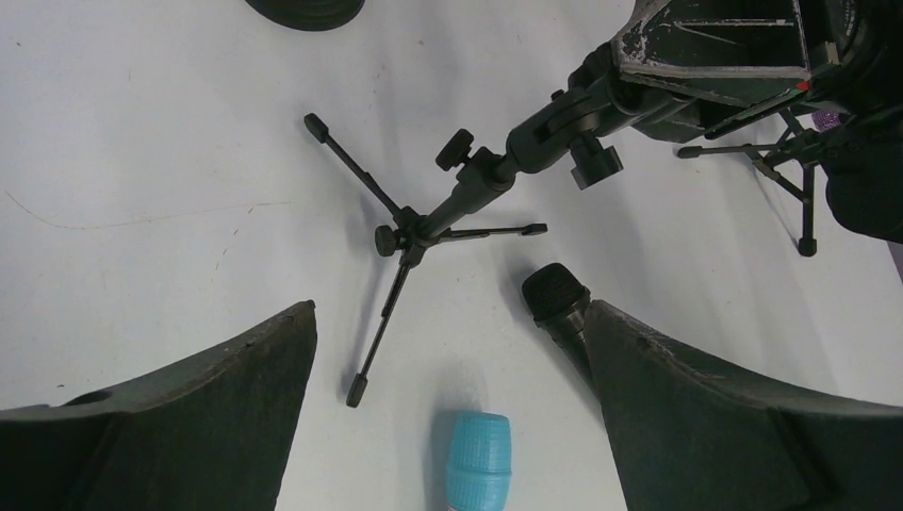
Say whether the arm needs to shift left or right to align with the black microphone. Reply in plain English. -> Right.
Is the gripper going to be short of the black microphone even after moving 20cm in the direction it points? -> No
